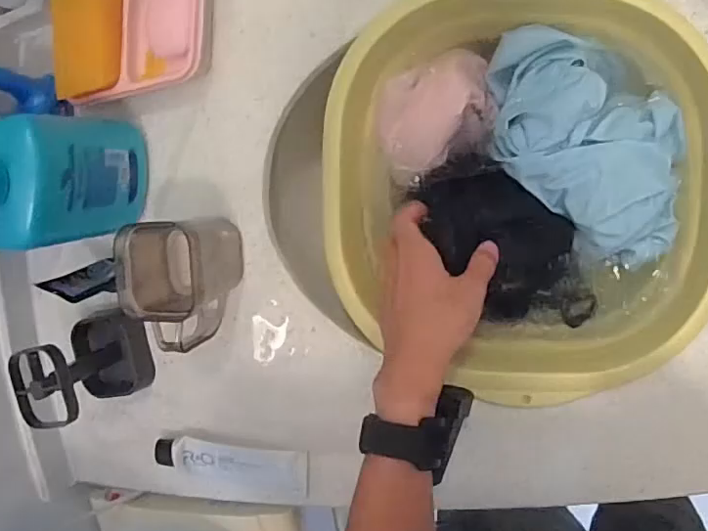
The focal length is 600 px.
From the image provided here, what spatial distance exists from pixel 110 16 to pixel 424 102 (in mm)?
300

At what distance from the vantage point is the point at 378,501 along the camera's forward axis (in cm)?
36.2

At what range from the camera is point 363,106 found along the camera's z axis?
504 mm

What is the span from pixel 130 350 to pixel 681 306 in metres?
0.51

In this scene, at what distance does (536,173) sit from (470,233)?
84mm

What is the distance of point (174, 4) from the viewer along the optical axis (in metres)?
0.48

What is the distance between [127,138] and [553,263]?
1.289 ft

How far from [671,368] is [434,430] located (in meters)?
0.23

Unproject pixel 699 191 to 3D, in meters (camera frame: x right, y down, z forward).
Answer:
(0.291, -0.067, 0.448)

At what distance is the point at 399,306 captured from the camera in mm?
424

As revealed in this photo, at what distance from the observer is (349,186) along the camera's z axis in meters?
0.51

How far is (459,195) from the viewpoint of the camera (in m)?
0.49

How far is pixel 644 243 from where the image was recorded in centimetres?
47.6

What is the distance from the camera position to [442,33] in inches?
19.55

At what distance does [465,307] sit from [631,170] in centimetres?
18.7

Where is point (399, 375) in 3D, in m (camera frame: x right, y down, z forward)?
(0.029, 0.073, 0.394)

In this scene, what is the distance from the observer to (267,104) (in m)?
0.51

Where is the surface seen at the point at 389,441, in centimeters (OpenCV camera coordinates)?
(2.0, 11.2, 37.4)
